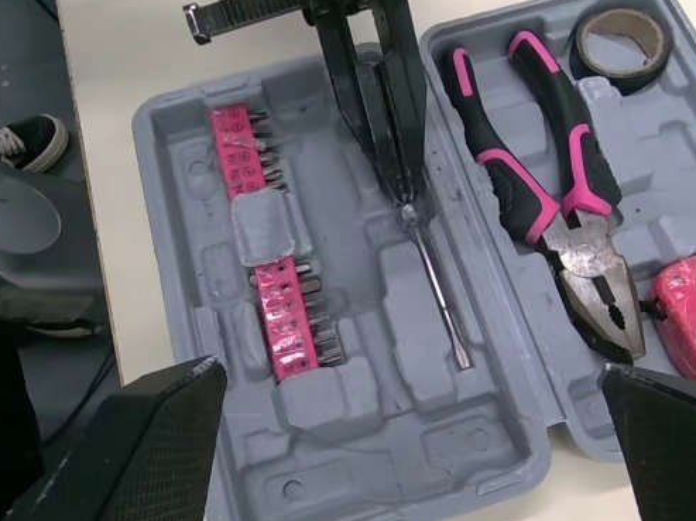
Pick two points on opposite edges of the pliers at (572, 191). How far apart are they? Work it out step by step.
Actual size ≈ 5.1 cm
Edges: (501, 223), (612, 175)
Size in pixels = √((612 − 501)² + (223 − 175)²) = 121 px
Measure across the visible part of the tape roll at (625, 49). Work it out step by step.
Actual size ≈ 4.1 cm
Edges: (576, 33), (665, 63)
Size in pixels = √((665 − 576)² + (63 − 33)²) = 94 px
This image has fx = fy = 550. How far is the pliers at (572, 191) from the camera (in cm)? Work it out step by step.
Depth = focal length × actual size ÷ size in pixels = 550 × 5.1 ÷ 121 = 23.2 cm
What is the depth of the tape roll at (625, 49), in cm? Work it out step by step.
Depth = focal length × actual size ÷ size in pixels = 550 × 4.1 ÷ 94 = 24.0 cm
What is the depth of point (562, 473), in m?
0.206
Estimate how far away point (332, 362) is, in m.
0.213
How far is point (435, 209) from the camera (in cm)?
22.3
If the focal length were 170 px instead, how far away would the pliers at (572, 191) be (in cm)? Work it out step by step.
Depth = focal length × actual size ÷ size in pixels = 170 × 5.1 ÷ 121 = 7.2 cm
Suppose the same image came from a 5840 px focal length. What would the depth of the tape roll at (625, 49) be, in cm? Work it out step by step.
Depth = focal length × actual size ÷ size in pixels = 5840 × 4.1 ÷ 94 = 254.7 cm
